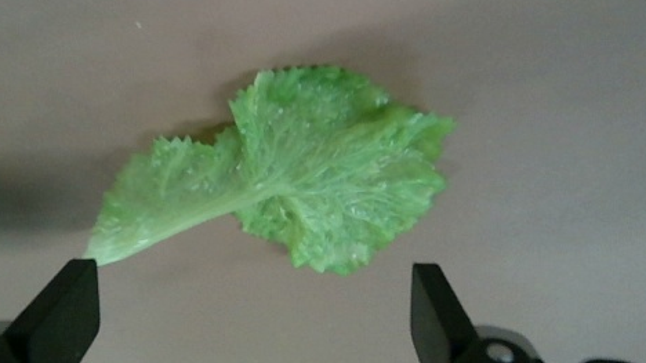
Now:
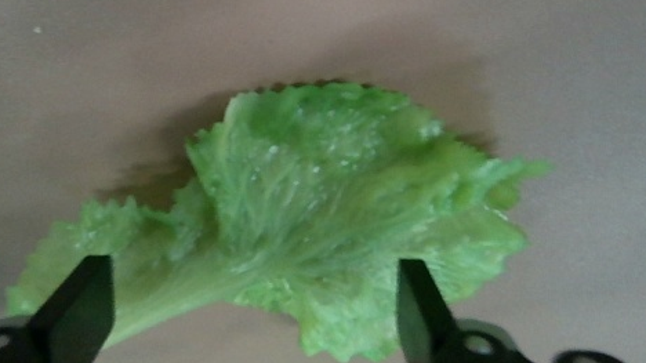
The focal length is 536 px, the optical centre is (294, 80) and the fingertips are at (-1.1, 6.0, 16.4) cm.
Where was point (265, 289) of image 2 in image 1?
[266, 221]
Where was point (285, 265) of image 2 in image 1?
[285, 187]
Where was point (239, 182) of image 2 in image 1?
[259, 129]
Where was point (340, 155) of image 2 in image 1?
[323, 116]
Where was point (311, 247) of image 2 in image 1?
[303, 175]
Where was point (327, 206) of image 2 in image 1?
[314, 149]
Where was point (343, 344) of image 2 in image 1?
[320, 256]
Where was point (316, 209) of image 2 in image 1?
[307, 151]
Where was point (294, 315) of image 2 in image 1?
[285, 241]
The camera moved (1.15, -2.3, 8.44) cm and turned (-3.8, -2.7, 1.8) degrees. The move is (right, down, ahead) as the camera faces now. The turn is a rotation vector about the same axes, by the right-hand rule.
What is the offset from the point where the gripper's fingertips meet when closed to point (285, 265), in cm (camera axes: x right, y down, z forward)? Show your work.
Same point in image 1: (285, 187)
Lens distortion: small
With the camera's turn undone = (285, 187) rotated by (3.8, 2.7, -1.8) degrees = (313, 150)
Disparity in y = 150 - 265 = -115 px
Pixels from centre = 150 - 80 = 70 px
Depth = (focal length * move down - pixels from centre * move ahead) / disparity = (536 * (-2.3) - 70 * 8.44) / (-115) = (-1232.8 - 590.8) / (-115) = -1823.6 / (-115) = 15.9 cm
Right of the camera = (x - centre x) * depth / focal length = (285 - 294) * 15.9 / 536 = -0.3 cm
Down from the camera = (y - centre y) * depth / focal length = (265 - 80) * 15.9 / 536 = 5.5 cm
From the fingertips = (right, down, depth) - fingertips = (-0.3, 5.5, 15.9) - (-1.1, 6.0, 16.4) = (0.8, -0.5, -0.5) cm
Would closing now pinch that exact spot? yes
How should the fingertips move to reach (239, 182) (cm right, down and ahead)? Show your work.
Same point in image 1: (259, 129)
Lens distortion: small
With the camera's turn undone = (259, 129) rotated by (3.8, 2.7, -1.8) degrees = (285, 94)
Disparity in y = 94 - 182 = -88 px
Pixels from centre = 94 - 80 = 14 px
Depth = (focal length * move down - pixels from centre * move ahead) / disparity = (536 * (-2.3) - 14 * 8.44) / (-88) = (-1232.8 - 118.16) / (-88) = -1350.96 / (-88) = 15.4 cm
Right of the camera = (x - centre x) * depth / focal length = (239 - 294) * 15.4 / 536 = -1.6 cm
Down from the camera = (y - centre y) * depth / focal length = (182 - 80) * 15.4 / 536 = 2.9 cm
From the fingertips = (right, down, depth) - fingertips = (-1.6, 2.9, 15.4) - (-1.1, 6.0, 16.4) = (-0.5, -3.1, -1.0) cm
Would closing now pinch that exact spot? no
